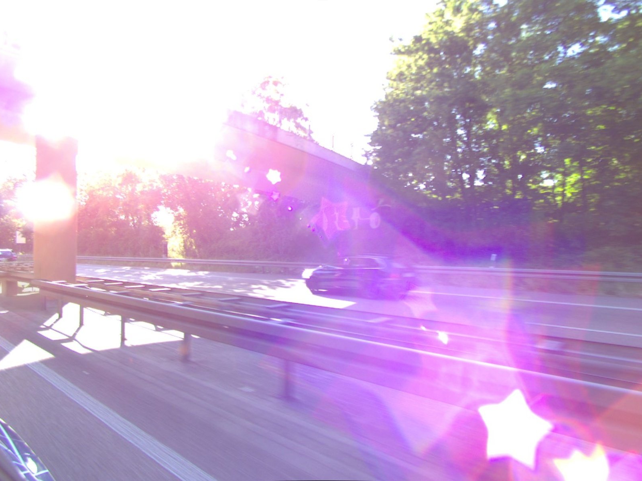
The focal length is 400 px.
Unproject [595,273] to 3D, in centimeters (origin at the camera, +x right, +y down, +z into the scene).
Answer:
(935, 109, 1354)

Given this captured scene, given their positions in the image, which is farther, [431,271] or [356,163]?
[356,163]

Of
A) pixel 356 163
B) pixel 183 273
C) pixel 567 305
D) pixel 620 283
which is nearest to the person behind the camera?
pixel 567 305

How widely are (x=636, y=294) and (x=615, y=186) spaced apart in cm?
595

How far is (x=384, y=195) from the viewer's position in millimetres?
25469

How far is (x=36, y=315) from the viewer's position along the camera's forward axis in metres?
9.07

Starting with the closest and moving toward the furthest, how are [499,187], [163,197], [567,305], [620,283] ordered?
1. [567,305]
2. [620,283]
3. [499,187]
4. [163,197]

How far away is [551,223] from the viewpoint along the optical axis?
17876mm

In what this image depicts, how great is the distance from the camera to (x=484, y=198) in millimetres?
19329

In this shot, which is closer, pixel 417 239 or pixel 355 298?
pixel 355 298

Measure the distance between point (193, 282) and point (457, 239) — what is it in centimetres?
1372

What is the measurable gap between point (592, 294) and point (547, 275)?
1572 mm

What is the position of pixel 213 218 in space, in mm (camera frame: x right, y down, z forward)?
(-10174, -2021, 38101)

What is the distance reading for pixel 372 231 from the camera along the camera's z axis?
2893 centimetres

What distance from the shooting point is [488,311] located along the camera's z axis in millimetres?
10412

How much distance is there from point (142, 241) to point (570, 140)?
38739mm

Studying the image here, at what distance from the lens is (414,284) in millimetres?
11978

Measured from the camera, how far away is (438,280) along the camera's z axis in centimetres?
1154

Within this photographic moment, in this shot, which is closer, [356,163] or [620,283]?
[620,283]

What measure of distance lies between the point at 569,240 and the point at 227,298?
15.9 metres

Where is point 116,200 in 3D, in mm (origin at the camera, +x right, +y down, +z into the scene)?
(-20774, -3972, 40849)

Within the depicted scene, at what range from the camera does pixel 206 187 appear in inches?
1454

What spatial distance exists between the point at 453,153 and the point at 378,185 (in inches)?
213
